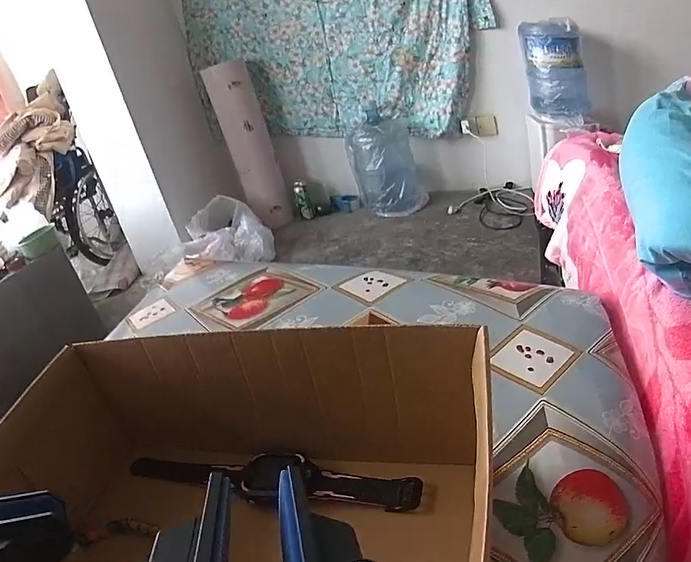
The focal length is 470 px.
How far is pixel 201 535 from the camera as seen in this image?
3.18 inches

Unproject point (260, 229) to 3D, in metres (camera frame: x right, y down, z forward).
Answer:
(-0.336, -0.210, 1.871)

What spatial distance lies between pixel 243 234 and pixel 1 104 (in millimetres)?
1590

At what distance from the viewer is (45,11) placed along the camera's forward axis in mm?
1411

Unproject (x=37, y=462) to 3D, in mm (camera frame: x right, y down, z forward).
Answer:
(-217, 124, 263)

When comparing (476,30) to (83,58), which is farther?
(476,30)

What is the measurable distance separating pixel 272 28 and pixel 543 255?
1615 mm

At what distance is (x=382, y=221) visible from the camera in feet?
6.627

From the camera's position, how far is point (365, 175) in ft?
6.600

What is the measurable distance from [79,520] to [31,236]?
1.486 m

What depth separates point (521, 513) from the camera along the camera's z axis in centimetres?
25.2

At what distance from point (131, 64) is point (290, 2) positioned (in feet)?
2.413

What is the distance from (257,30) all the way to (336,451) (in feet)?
6.820

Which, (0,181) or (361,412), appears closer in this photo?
(361,412)

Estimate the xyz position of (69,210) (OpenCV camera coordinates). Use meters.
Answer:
(-1.264, -0.384, 1.933)

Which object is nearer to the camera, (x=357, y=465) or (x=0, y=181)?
(x=357, y=465)

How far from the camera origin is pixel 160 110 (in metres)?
1.805

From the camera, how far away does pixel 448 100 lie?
1.905m

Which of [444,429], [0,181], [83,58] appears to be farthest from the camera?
[0,181]

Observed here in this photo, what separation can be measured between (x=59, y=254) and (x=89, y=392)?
1338mm

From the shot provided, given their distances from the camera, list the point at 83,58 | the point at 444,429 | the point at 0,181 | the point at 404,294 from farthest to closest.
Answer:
the point at 0,181
the point at 83,58
the point at 404,294
the point at 444,429

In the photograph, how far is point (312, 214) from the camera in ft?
7.161

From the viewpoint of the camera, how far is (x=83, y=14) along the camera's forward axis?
55.45 inches
